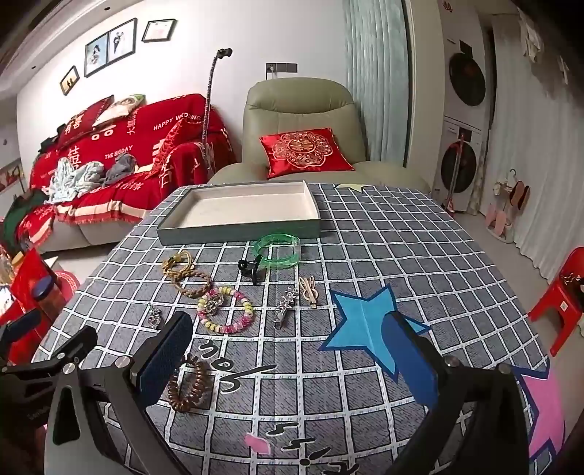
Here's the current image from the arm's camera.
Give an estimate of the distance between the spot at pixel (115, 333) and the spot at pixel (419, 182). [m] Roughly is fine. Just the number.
1.10
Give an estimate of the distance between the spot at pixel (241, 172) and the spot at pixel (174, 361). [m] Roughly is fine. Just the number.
0.94
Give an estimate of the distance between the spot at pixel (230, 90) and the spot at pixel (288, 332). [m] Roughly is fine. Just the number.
1.90
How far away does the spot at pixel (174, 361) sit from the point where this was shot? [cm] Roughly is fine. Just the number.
8
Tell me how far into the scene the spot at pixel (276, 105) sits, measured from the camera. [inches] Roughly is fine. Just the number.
47
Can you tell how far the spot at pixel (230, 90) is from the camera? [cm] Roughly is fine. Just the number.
145
